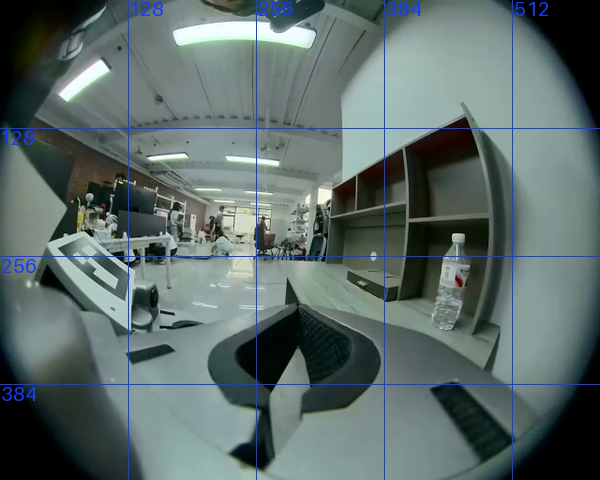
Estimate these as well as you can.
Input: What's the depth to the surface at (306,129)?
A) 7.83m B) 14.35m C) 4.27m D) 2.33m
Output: D)
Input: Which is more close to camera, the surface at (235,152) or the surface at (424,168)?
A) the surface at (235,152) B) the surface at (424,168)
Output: B)
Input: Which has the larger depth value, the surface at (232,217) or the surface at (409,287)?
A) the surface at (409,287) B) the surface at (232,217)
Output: B)
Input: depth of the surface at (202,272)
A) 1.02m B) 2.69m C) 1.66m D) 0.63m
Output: B)
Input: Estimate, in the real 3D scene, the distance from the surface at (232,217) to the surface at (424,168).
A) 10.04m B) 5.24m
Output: B)
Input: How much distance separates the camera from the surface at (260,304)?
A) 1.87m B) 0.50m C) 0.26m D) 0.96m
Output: A)
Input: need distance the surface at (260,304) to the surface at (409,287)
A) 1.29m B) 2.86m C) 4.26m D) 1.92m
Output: D)
